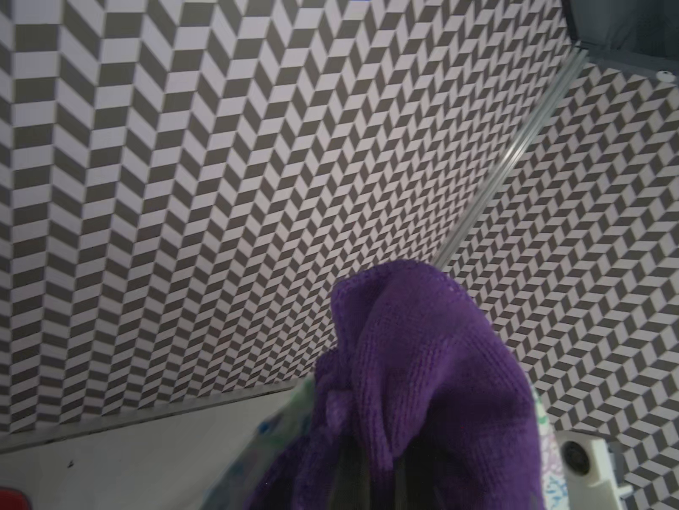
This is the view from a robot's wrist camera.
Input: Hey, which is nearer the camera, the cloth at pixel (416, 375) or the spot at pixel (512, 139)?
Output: Going with the cloth at pixel (416, 375).
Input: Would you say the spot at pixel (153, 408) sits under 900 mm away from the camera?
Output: Yep
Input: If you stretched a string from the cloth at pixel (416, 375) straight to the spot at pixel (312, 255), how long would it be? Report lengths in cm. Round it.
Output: Looks like 48 cm.
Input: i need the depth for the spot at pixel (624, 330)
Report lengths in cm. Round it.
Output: It's about 54 cm away.
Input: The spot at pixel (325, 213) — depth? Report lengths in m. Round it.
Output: 0.51 m.
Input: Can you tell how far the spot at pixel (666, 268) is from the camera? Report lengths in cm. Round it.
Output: Depth: 50 cm.
